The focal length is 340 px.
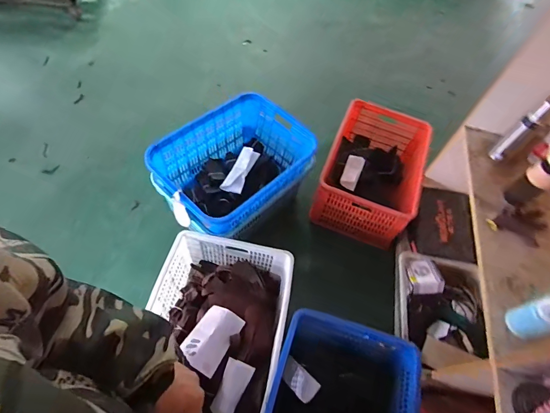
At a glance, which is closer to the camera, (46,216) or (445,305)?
(445,305)

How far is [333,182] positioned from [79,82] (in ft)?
5.097

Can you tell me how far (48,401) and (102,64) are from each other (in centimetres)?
228.2

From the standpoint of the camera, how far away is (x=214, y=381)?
111.4 centimetres

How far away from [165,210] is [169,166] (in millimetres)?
282

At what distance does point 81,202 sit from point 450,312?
162.7cm

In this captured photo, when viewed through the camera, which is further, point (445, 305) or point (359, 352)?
point (445, 305)

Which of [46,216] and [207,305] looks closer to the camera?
[207,305]

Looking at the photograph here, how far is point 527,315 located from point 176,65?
2034 millimetres

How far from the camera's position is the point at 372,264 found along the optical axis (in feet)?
4.860

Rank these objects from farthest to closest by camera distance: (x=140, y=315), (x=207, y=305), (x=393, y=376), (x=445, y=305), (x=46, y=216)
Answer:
(x=46, y=216)
(x=445, y=305)
(x=207, y=305)
(x=393, y=376)
(x=140, y=315)

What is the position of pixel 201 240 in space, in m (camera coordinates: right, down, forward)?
(-0.271, 0.124, 1.259)

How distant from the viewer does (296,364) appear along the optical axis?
3.876 feet

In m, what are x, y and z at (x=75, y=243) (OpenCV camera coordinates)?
(-0.859, 0.160, 1.483)

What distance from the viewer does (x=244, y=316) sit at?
119.1 centimetres

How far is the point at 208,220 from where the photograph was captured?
115.2 cm

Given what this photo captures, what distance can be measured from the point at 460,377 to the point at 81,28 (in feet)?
8.703

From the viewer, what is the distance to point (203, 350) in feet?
3.729

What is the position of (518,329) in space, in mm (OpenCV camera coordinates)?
(563, 283, 778)

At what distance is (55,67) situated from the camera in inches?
78.36

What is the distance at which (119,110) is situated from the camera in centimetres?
185.1

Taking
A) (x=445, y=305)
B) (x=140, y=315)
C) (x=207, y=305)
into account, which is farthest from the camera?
(x=445, y=305)

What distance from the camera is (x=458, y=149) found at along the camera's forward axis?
4.044ft
